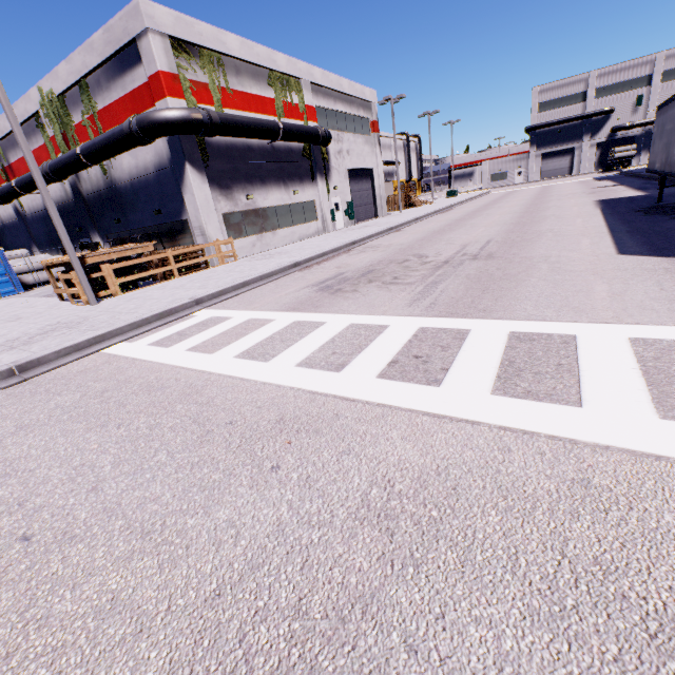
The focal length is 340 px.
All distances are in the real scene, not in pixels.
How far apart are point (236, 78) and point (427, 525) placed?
23.1 metres

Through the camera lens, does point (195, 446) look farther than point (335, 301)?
No

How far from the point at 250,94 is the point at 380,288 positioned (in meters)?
17.5

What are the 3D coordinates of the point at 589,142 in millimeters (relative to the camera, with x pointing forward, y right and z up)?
(57531, 42879, 33170)

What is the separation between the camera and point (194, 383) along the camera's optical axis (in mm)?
5246

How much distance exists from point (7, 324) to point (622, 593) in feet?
50.6

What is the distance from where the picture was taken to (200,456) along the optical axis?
3.57 meters

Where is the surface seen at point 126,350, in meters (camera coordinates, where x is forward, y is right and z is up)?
(7.32, -4.58, -0.29)

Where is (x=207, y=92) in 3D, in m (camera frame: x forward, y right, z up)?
(16.95, -6.54, 12.32)

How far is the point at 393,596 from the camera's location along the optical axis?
80.2 inches

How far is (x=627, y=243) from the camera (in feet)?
30.0

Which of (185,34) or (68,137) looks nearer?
(185,34)

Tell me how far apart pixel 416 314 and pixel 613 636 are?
521 cm

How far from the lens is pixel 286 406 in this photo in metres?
4.21

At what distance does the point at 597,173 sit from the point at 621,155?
21.2 ft

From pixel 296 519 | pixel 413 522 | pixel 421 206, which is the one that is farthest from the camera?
pixel 421 206

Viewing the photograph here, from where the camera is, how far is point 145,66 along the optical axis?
15.0 m

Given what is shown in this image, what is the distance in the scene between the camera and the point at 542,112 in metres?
59.2

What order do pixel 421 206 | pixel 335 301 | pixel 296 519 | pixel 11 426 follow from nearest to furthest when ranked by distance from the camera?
pixel 296 519
pixel 11 426
pixel 335 301
pixel 421 206

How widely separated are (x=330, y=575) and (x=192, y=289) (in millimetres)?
11068

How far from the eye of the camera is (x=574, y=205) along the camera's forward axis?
19.2 meters

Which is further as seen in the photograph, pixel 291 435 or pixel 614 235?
pixel 614 235

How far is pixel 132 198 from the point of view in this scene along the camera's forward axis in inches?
770
